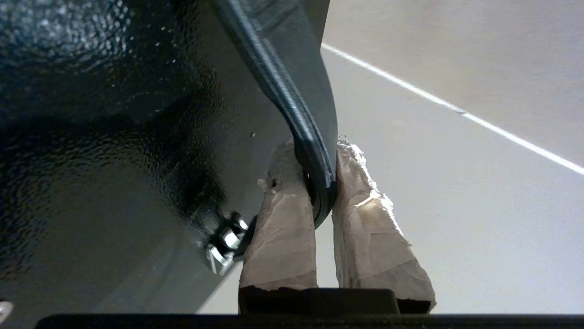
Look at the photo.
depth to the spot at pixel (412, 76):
38.5 centimeters
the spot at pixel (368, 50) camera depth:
37.4 centimeters
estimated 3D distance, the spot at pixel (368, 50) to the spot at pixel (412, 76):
6.8 centimeters
